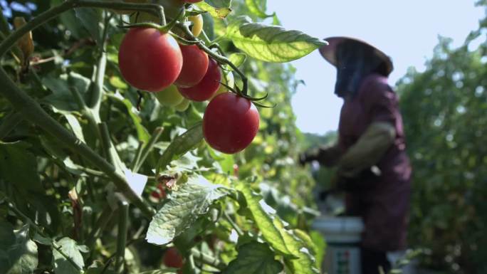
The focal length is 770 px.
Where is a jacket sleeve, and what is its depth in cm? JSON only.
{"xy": [367, 149], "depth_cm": 366.0}
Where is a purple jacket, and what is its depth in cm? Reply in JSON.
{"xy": [392, 166], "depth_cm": 386.1}
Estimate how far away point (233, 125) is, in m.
1.342
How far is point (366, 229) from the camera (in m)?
3.924
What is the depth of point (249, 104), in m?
1.369
